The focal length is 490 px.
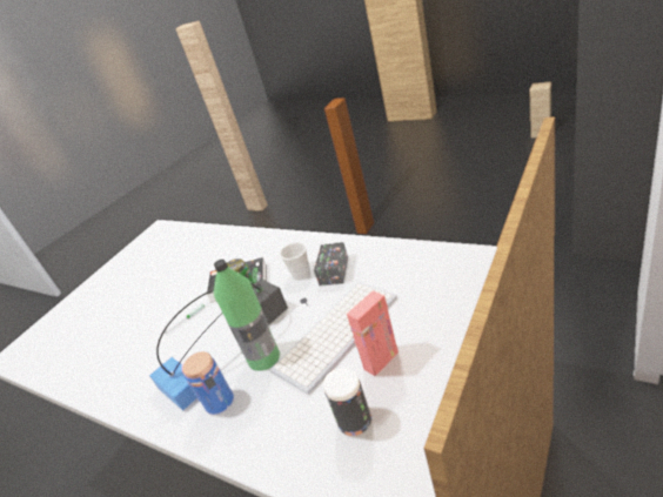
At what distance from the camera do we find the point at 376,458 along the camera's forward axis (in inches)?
37.24

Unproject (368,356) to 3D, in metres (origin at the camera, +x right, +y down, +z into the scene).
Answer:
(0.078, 0.235, 1.068)

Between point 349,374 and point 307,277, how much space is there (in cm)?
53.7

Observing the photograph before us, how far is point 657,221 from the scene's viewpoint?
55.79 inches

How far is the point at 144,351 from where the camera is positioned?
4.485ft

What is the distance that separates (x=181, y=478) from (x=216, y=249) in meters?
0.93

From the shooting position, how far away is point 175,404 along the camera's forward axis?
1169 mm

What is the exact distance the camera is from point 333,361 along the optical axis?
115.3cm

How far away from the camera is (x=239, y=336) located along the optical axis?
113.5cm

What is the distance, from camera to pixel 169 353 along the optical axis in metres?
1.34

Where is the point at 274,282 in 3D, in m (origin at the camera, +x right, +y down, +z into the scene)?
(-0.177, 0.105, 1.485)

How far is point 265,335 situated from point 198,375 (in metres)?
0.18

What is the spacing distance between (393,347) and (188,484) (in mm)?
1220

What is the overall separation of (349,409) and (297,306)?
0.47 m

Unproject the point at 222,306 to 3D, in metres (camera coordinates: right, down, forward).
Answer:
(-0.245, 0.129, 1.083)

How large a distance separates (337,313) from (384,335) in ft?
0.72

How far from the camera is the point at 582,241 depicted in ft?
7.55

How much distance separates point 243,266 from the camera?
1354mm
